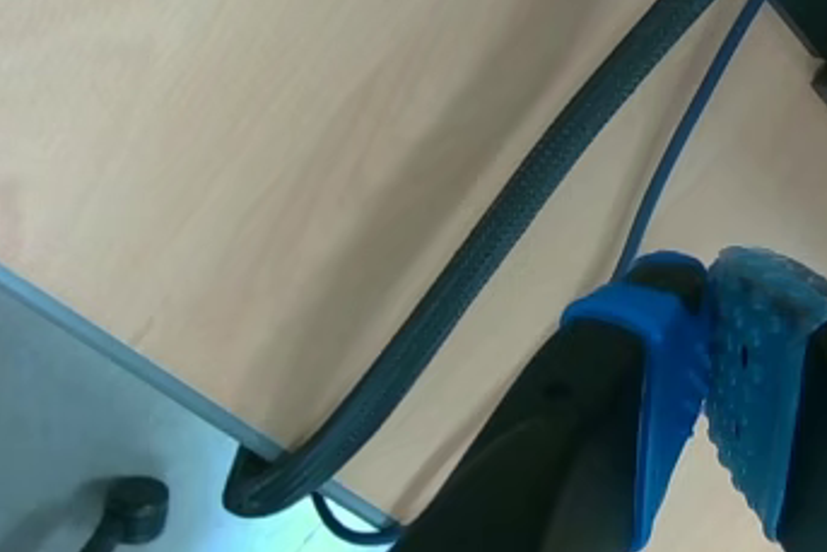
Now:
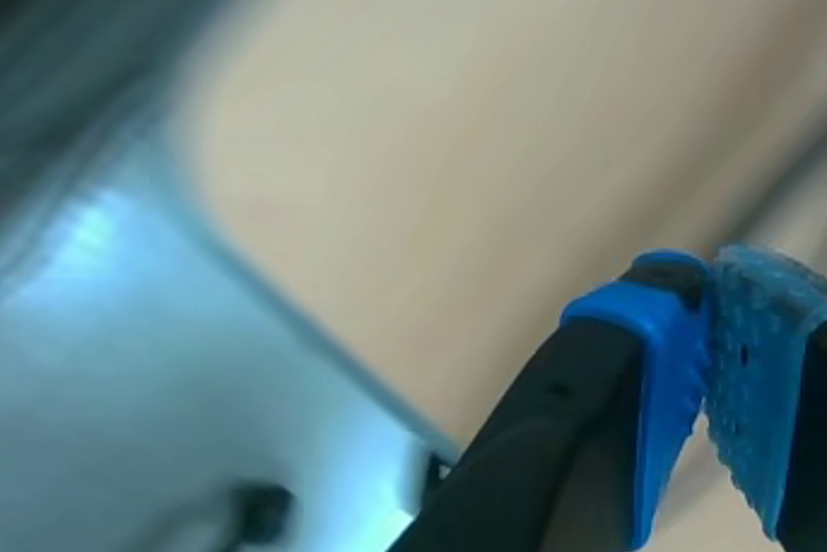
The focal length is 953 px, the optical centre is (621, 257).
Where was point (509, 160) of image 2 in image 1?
[276, 119]
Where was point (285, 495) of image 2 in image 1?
[162, 488]
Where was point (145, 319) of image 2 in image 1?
out of view
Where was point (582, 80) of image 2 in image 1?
[350, 24]
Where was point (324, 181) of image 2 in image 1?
[57, 158]
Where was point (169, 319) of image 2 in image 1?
[11, 312]
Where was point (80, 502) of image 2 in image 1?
out of view
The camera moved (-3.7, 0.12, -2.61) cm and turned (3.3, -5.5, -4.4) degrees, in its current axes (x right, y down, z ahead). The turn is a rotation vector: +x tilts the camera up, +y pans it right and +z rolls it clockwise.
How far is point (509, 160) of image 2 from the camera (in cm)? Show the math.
Match in image 1: (276, 119)
Lens distortion: small
Without the rotation = (276, 119) rotated by (-3.3, 5.5, 4.4) degrees = (387, 156)
Shift in x = 387 - 509 = -122 px
Pixels from centre = 387 - 621 = -234 px
Depth = (focal length * move right - pixels from centre * move ahead) / shift = (953 * (-3.7) - (-234) * (-2.61)) / (-122) = (-3526.1 - 610.74) / (-122) = -4136.84 / (-122) = 33.9 cm
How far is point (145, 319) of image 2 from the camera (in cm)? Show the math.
Match in image 1: out of view, so can't triangulate
Depth by eye ≈ 103.7 cm
